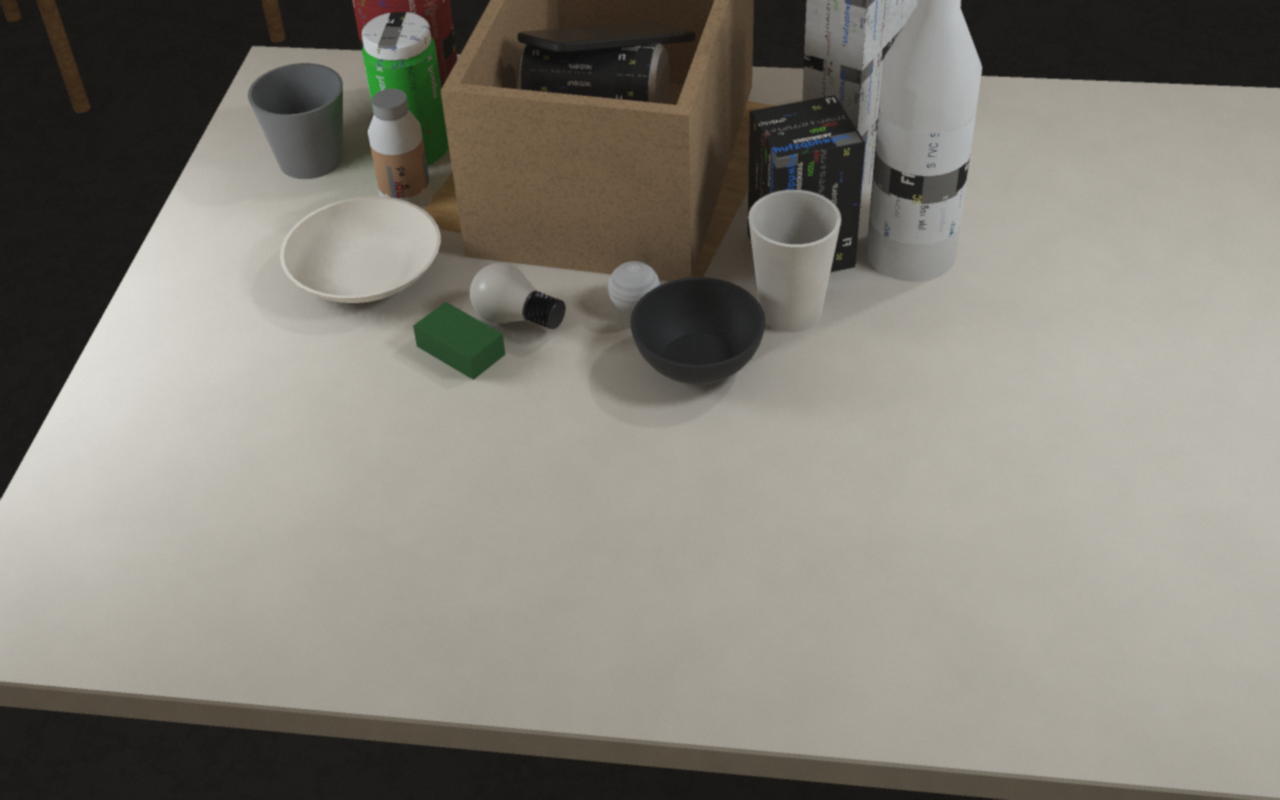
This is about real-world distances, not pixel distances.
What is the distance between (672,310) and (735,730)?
0.387m

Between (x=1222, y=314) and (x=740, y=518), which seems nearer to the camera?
(x=740, y=518)

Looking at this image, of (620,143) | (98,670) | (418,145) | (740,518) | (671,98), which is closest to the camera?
(98,670)

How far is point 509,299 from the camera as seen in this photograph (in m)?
1.260

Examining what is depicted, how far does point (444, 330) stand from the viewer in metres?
1.256

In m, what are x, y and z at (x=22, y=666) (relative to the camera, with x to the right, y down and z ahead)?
(-0.420, 0.181, 1.063)

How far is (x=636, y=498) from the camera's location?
1152 mm

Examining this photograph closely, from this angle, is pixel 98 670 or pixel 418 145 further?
pixel 418 145

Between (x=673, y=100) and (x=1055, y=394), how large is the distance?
1.649 ft

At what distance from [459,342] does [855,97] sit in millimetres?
391

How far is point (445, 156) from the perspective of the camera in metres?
1.463

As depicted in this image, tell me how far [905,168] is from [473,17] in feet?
6.139

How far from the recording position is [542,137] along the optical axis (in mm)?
1247

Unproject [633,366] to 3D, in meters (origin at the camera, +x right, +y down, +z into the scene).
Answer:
(-0.005, -0.027, 1.252)

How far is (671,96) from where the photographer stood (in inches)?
59.61

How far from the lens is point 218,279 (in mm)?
1347

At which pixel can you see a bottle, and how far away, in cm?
(398, 149), 135.8 cm

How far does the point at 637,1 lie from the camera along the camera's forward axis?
4.836 ft

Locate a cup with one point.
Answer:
(791,266)
